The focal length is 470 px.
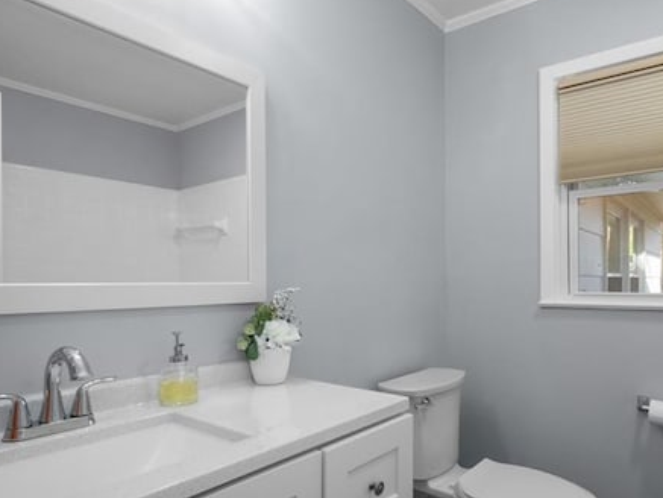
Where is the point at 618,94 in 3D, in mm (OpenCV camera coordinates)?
(1146, -613, 1812)

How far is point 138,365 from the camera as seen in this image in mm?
1176

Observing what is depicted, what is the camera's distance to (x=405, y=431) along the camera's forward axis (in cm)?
114

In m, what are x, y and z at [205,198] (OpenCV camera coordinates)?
(-0.34, -0.14, 1.34)

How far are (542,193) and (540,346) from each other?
2.17 feet

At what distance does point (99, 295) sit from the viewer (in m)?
1.11

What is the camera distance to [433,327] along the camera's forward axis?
2176mm

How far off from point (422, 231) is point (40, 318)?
1523mm

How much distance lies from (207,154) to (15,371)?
0.68 metres

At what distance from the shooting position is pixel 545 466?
74.1 inches

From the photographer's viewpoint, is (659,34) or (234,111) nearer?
(234,111)

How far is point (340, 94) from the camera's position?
1782 millimetres

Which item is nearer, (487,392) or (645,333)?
(645,333)

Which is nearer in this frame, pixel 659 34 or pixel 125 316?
pixel 125 316

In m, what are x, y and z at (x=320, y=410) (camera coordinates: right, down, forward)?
(-0.02, 0.37, 1.07)

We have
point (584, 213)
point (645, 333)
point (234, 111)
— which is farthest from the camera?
point (584, 213)

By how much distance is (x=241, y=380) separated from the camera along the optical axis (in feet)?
4.52

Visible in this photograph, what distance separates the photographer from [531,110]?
2.02m

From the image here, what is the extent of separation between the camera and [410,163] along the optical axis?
82.4 inches

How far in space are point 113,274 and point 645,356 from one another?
1812 millimetres

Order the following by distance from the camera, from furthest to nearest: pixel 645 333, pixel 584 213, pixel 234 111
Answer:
pixel 584 213 → pixel 645 333 → pixel 234 111

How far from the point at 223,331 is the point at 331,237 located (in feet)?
1.76

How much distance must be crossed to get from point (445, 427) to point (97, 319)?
1.30 m
